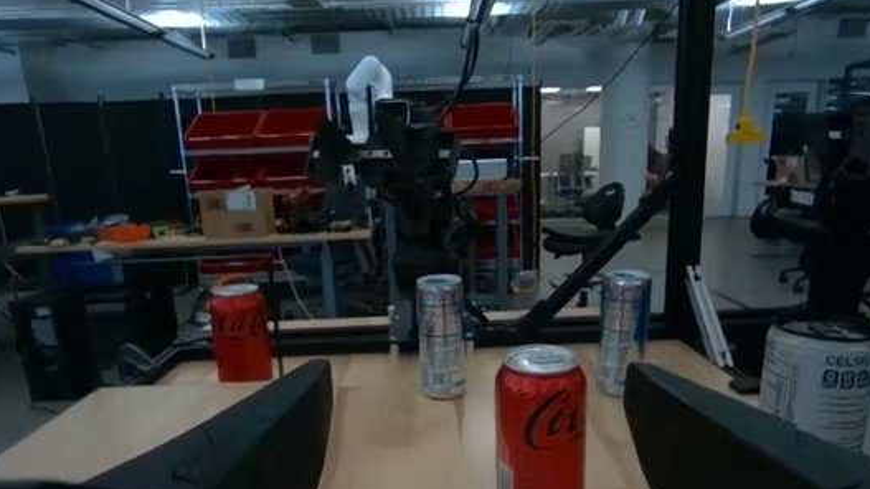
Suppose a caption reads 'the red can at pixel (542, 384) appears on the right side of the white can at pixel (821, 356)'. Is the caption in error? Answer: Yes.
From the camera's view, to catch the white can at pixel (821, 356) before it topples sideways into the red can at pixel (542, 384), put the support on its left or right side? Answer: Left.
